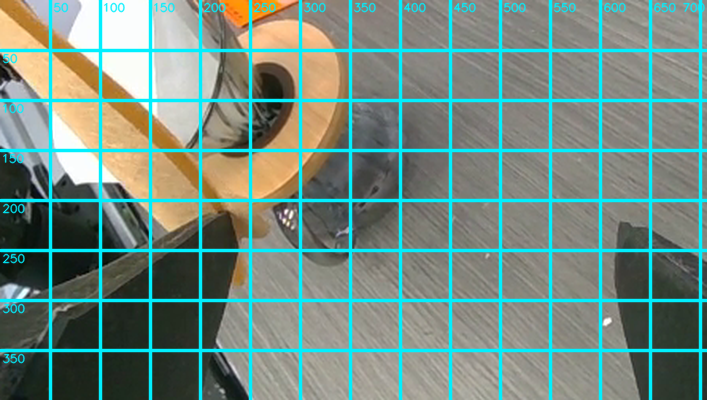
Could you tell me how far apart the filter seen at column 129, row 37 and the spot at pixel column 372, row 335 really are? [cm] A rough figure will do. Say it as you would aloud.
Twenty-two centimetres
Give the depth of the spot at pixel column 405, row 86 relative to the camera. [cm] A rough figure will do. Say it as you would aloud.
Forty-nine centimetres
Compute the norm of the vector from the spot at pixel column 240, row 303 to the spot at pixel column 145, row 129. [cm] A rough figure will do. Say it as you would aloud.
Thirty-eight centimetres
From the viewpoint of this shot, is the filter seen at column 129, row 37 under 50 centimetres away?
Yep
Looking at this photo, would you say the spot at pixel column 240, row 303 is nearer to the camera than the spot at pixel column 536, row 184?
Nope
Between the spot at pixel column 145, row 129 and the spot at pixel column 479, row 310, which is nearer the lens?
The spot at pixel column 145, row 129
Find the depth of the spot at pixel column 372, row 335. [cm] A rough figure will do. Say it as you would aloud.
Forty-three centimetres
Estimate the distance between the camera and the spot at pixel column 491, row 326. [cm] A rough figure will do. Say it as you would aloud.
Thirty-nine centimetres
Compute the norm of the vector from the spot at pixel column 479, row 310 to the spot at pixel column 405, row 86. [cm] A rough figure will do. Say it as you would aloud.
Seventeen centimetres
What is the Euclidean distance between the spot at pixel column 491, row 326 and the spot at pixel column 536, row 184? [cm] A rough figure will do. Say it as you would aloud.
Nine centimetres
